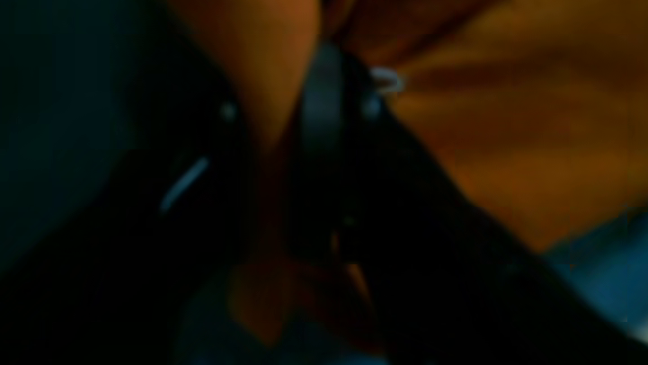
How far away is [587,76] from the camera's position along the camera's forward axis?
0.145 meters

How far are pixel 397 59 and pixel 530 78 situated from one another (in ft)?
0.134

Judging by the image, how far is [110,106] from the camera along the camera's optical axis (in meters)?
0.125

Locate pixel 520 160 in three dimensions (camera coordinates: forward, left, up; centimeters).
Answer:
(14.5, -5.6, 0.7)

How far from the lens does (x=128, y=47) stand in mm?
123

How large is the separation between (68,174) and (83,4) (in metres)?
0.045

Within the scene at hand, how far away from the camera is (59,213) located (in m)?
0.127

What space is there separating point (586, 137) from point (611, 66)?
2.2 cm

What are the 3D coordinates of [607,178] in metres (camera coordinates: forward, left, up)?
(0.152, -0.084, 0.002)

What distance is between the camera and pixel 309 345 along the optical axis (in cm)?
15.2

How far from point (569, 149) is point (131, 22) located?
0.129m

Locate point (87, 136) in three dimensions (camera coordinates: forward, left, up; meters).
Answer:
(0.125, 0.063, 0.012)

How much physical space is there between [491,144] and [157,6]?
0.100 meters

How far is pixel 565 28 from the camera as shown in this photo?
139 millimetres

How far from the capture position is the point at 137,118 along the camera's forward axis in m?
0.127

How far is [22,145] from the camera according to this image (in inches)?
4.80

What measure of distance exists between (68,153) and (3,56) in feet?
0.097

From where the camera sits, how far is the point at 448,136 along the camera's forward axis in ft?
0.458
